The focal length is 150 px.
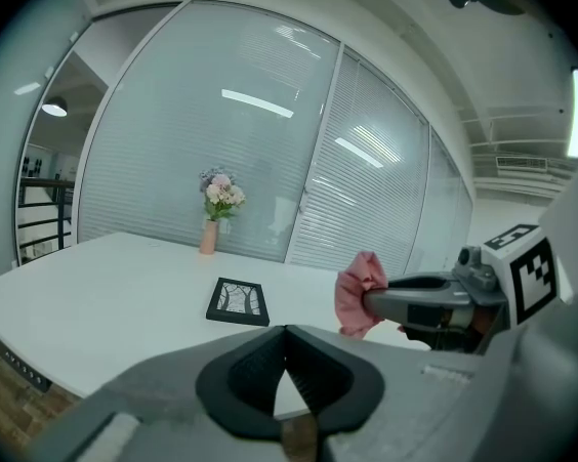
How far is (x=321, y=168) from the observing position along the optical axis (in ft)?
2.442

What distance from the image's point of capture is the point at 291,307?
0.337 meters

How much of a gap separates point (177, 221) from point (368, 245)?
103.1cm

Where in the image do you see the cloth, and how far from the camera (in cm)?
[360,292], 14.9 cm

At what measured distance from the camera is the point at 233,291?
1.052 ft

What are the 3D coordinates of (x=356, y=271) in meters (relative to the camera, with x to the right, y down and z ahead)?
(0.071, 0.042, 0.152)

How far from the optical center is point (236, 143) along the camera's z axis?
0.606 metres

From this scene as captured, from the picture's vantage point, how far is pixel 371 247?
921mm

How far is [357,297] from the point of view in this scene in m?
0.149

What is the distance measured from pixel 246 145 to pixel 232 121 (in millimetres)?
133

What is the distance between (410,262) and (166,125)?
1.779 m

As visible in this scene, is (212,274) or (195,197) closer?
(212,274)

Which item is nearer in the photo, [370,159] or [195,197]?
[195,197]

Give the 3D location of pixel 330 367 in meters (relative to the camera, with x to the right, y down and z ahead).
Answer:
(0.021, 0.064, 0.057)

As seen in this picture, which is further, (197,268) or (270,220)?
(270,220)

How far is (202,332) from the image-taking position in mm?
184

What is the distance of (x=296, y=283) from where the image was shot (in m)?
0.510

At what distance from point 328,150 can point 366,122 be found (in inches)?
14.92
